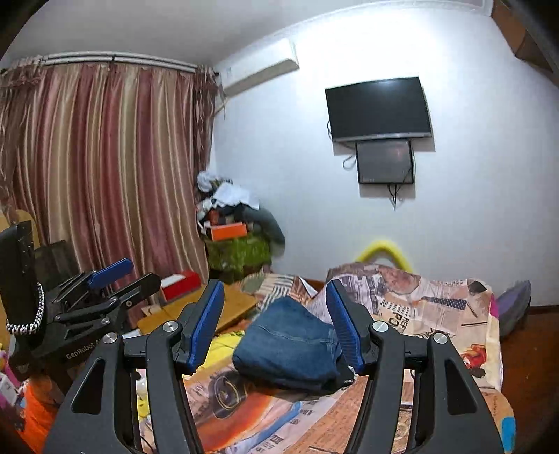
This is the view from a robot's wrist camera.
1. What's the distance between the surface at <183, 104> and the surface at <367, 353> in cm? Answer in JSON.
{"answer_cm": 236}
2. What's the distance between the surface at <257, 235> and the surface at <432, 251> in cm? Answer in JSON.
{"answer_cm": 142}
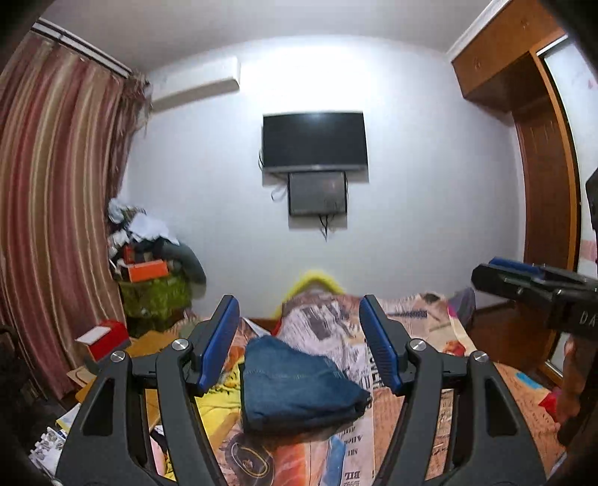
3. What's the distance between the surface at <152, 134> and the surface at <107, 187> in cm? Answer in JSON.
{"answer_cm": 63}
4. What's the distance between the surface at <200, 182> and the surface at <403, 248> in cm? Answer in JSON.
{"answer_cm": 164}
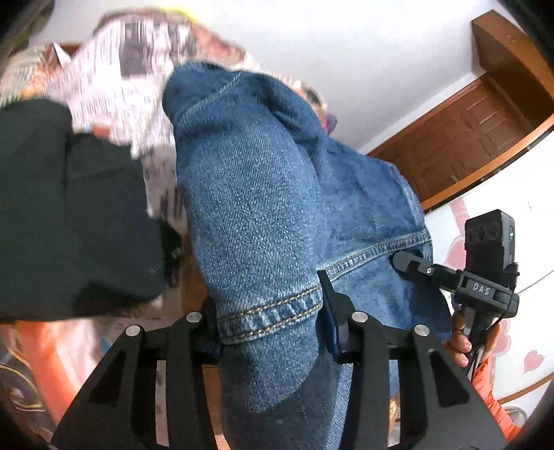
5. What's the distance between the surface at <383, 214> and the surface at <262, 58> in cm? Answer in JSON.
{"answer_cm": 133}
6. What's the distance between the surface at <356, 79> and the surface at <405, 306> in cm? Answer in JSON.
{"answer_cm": 168}
